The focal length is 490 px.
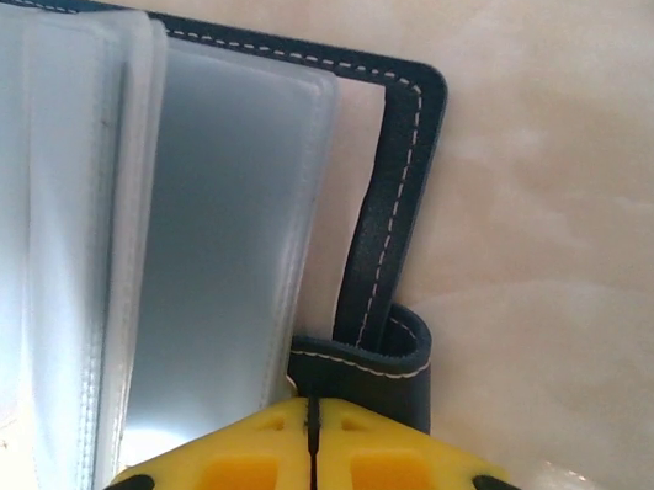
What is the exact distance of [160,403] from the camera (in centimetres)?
9.8

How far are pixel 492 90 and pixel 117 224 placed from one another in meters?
0.067

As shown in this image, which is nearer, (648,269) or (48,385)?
(648,269)

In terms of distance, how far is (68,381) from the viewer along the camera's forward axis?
94 millimetres

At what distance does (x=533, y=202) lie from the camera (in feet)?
0.257

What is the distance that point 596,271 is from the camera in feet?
0.253

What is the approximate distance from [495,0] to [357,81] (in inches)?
0.97

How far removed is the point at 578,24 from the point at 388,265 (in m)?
0.048

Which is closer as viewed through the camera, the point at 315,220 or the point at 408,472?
the point at 408,472

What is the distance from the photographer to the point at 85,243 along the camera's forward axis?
0.275ft

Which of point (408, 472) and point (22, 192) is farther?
point (22, 192)

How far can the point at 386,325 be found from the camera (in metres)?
0.091

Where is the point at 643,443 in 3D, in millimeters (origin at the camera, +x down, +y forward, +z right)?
(32, 80, 51)

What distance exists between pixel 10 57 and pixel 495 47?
8.8 centimetres

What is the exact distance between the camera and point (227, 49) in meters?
0.083

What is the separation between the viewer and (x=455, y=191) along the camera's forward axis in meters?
0.082

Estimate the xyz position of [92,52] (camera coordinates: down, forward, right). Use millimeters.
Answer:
(-30, 73, -36)

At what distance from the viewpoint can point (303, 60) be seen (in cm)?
8.6

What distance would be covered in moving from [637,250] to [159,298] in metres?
0.082

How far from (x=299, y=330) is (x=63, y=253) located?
4.6 cm

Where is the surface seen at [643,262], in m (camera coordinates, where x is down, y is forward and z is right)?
(0.003, 0.074, 0.048)
